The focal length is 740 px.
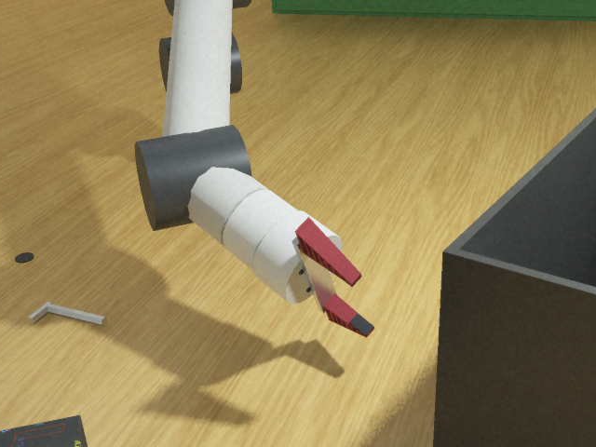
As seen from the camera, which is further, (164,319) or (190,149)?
(164,319)

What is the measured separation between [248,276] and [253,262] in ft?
0.704

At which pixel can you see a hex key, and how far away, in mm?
(66, 314), 735 mm

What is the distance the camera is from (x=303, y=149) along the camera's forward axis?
1.115 metres

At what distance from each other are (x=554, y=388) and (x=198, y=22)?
50.0 centimetres

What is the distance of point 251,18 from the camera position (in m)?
1.972

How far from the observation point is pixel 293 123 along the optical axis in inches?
48.02

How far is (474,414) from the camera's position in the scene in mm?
418

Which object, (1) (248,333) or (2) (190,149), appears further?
(1) (248,333)

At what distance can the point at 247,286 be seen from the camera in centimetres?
77.7

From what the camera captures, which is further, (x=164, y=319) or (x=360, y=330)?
(x=164, y=319)

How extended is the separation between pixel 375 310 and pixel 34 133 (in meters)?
0.767

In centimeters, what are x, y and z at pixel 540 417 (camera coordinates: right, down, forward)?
(12.7, 10.2, 39.1)

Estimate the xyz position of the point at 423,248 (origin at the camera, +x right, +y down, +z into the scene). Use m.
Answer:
(0.140, 0.028, 0.832)

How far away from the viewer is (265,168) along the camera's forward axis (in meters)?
1.058

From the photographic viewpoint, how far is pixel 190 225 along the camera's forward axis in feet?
2.978

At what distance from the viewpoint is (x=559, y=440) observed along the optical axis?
39.0 cm

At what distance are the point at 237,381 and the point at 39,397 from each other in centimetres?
17.2
